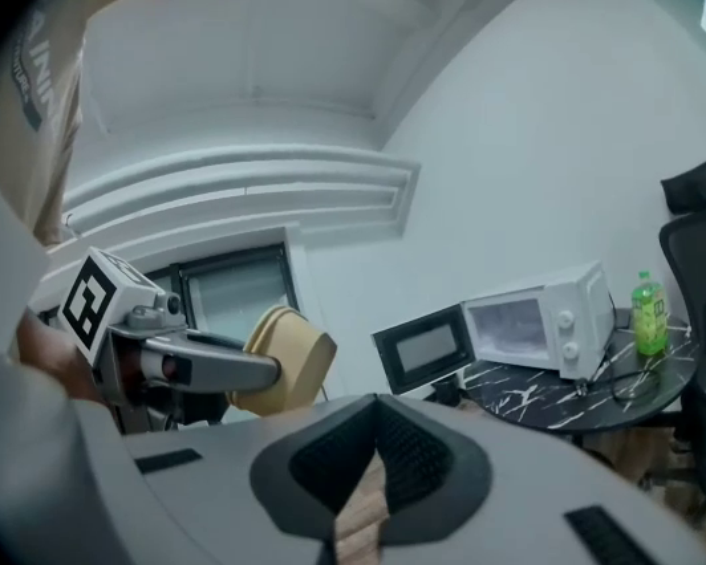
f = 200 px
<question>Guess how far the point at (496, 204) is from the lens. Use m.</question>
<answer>~0.958 metres</answer>
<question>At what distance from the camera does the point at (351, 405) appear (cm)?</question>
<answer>~9.8 centimetres</answer>
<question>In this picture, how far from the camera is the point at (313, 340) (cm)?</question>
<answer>~17.6 centimetres</answer>
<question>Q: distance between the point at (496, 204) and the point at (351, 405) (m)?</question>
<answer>~1.310 metres</answer>
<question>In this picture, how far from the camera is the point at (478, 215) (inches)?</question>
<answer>~42.8 inches</answer>
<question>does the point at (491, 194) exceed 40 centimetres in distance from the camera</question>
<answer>yep</answer>
